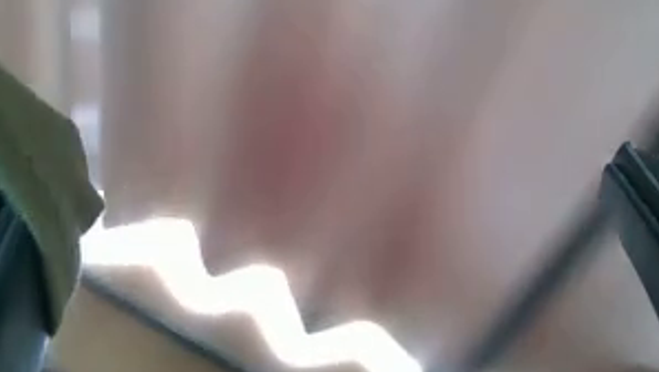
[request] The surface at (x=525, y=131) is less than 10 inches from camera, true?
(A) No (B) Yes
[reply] (A)
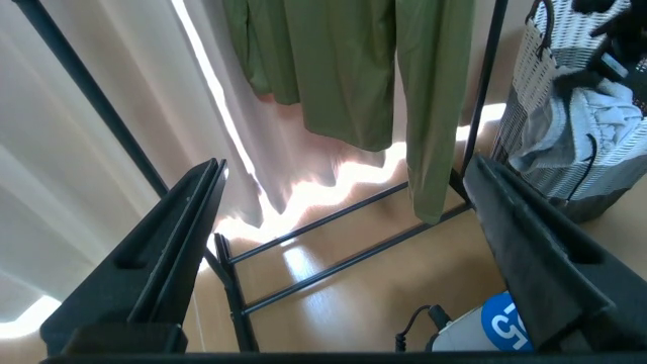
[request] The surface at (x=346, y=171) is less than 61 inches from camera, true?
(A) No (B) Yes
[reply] (B)
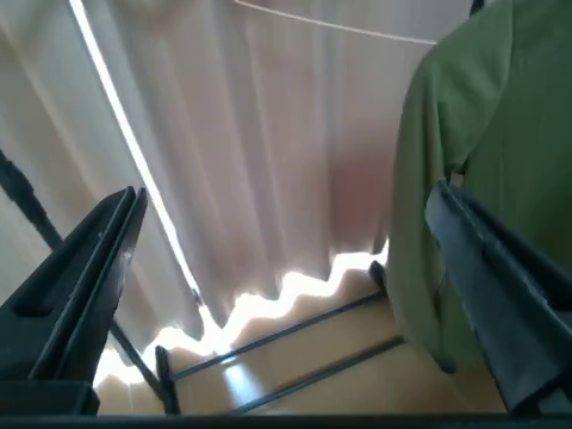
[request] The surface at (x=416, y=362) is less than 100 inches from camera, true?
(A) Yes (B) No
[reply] (A)
